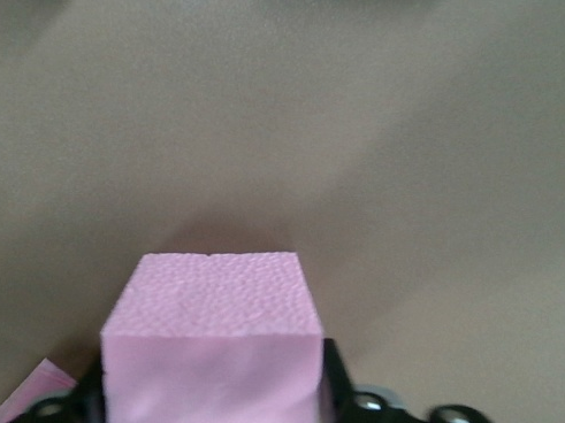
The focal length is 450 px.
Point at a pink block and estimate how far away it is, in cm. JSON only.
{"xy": [213, 337], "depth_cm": 11.6}
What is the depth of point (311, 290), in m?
0.182
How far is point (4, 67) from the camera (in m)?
0.159
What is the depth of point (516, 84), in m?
0.165
